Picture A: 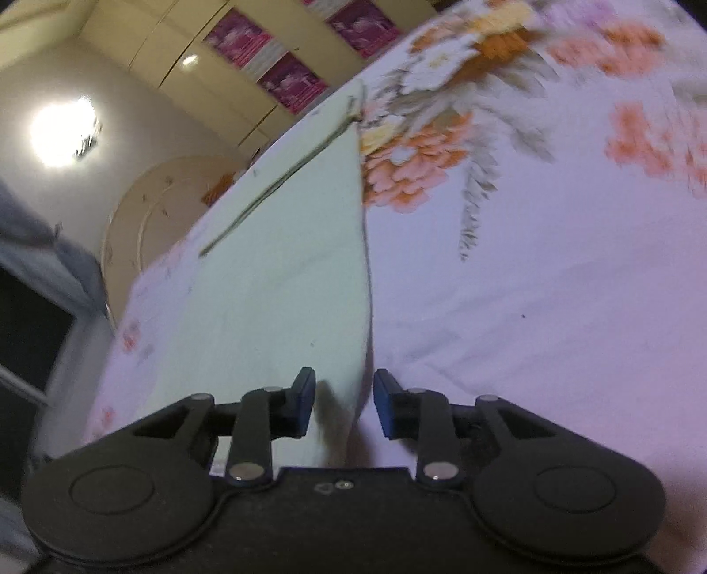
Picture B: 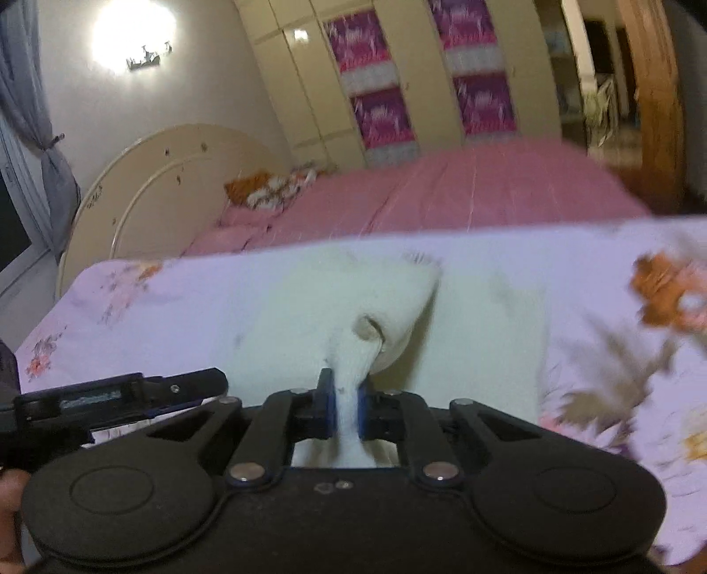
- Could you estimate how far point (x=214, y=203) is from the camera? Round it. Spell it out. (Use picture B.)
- One hundred sixty-six centimetres
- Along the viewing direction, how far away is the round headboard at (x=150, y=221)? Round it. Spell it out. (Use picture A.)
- One hundred sixty centimetres
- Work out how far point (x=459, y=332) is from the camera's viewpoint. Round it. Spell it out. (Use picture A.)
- Sixteen centimetres
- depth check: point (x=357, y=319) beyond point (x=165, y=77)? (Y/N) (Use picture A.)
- N
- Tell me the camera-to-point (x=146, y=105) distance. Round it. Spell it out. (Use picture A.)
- One hundred eighty-nine centimetres
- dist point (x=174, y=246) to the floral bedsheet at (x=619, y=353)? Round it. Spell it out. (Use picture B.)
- One hundred sixty-four centimetres
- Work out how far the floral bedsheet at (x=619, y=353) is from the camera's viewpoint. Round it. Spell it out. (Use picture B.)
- Seventeen centimetres
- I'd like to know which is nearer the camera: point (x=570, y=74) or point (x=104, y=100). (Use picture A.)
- Point (x=570, y=74)
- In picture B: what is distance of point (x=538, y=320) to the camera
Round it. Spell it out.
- Twenty-three centimetres
